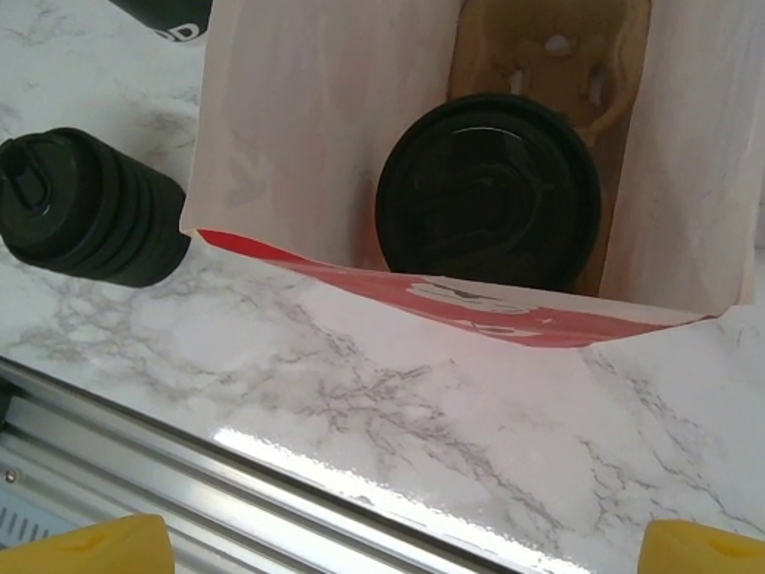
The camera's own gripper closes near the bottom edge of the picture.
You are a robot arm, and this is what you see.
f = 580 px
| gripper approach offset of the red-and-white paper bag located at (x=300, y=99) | 11.1 centimetres. |
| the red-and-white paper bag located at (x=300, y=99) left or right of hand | Left. |
